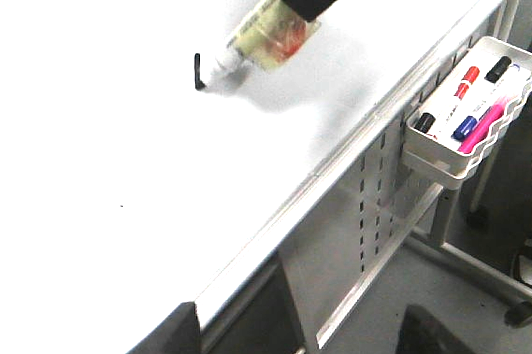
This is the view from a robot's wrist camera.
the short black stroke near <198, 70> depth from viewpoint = 28.5 cm.
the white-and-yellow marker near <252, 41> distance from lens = 26.4 cm.
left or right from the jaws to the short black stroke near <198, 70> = Left.
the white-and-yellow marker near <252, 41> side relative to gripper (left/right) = Left.
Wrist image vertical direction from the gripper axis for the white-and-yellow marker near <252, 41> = Up.
